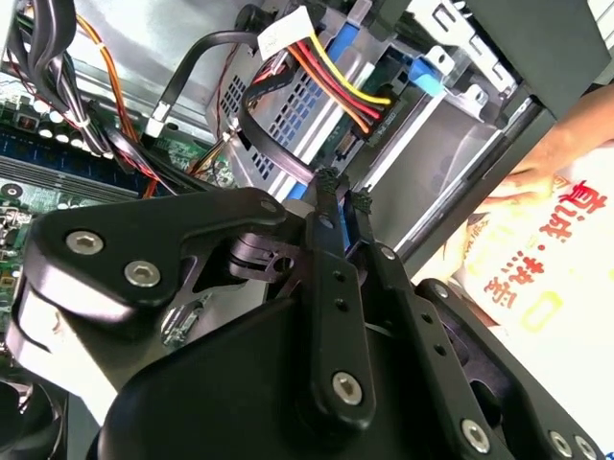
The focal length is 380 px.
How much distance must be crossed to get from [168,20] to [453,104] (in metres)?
0.19

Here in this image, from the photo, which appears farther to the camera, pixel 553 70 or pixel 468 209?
pixel 468 209

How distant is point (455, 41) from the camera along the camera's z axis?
5.80 inches

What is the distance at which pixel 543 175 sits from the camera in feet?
1.42

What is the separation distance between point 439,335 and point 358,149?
0.12 metres

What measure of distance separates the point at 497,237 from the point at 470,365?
0.59m

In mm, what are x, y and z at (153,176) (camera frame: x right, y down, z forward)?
(-96, -33, 241)

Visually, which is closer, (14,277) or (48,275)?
(48,275)

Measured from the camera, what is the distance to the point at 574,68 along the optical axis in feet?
0.58

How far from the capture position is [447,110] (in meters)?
0.24

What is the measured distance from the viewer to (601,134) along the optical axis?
51.1cm

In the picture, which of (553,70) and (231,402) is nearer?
(231,402)

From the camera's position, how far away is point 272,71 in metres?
0.21

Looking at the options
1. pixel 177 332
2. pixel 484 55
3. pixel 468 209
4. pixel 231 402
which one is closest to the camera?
pixel 231 402

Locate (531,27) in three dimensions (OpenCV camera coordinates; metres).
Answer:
(0.092, -0.082, 0.153)

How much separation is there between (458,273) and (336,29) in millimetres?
587

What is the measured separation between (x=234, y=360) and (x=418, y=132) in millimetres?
223

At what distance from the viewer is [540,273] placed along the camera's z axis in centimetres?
56.0

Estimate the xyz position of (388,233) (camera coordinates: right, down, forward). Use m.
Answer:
(0.055, 0.003, 0.252)

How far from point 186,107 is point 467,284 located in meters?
0.56

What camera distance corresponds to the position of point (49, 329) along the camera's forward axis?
7.0cm

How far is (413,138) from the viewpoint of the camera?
0.26 m

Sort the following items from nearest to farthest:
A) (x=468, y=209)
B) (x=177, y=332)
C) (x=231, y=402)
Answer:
(x=231, y=402)
(x=468, y=209)
(x=177, y=332)
